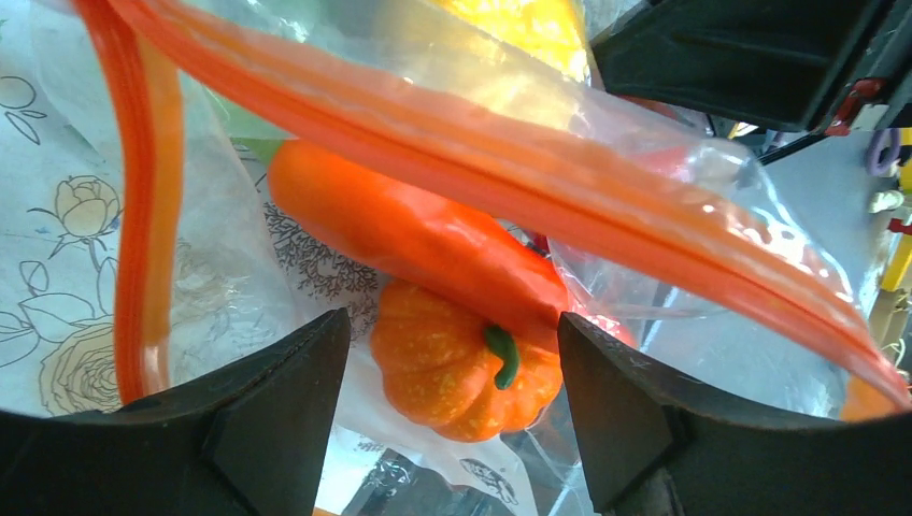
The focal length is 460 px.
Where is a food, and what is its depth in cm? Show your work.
Location: (470, 392)
Edge pixels: (371, 341), (551, 400)
Apparent span = √((551 - 371)² + (400 - 341)²) = 189 px
True span ≈ 7.5 cm
Depth = focal length · true span / apparent span = 460 · 7.5 / 189 = 18.3 cm
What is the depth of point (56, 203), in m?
0.140
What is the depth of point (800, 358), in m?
0.502
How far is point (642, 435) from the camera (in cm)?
8.2
